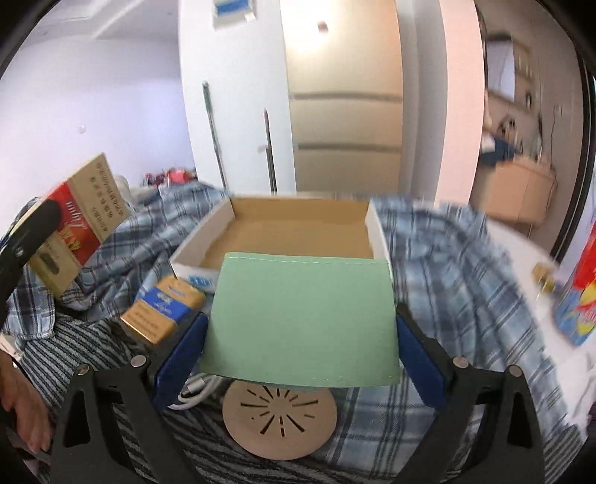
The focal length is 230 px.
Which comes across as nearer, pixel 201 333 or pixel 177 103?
pixel 201 333

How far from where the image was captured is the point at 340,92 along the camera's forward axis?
806 mm

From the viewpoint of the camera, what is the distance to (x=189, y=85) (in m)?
1.256

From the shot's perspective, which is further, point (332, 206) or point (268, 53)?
point (268, 53)

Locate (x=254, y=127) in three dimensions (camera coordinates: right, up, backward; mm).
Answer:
(-300, 846, -1426)

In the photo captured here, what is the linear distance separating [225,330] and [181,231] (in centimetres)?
29.1

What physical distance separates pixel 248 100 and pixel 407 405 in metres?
1.691

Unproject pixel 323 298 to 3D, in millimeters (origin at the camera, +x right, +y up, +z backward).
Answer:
(13, -24, -110)

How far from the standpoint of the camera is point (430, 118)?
995 mm

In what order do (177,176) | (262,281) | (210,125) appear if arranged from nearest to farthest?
(262,281), (210,125), (177,176)

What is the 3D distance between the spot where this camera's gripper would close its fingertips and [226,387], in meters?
0.095

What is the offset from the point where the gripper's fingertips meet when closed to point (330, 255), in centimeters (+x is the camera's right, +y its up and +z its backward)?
(4.2, 2.8, -16.8)

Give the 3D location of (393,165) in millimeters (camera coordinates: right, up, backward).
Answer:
(452, 387, -953)

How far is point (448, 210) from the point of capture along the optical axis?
38.2cm

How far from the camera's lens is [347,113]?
2.820 feet

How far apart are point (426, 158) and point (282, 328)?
1.430 metres

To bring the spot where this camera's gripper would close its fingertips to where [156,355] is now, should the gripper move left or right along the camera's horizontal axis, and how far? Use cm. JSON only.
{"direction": "left", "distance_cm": 5.5}

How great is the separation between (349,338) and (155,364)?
8.3 centimetres

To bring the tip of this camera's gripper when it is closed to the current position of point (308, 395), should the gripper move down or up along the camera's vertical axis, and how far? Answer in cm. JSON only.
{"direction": "down", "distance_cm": 6.9}

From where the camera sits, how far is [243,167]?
1.620 m

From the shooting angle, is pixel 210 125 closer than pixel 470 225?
No

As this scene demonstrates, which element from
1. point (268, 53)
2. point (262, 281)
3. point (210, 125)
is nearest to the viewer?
point (262, 281)

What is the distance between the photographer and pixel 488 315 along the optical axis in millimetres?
169

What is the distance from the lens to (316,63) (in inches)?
29.22

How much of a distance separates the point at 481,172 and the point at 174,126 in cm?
361.6

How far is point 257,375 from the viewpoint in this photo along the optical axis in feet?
0.291

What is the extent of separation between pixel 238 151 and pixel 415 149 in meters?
1.265
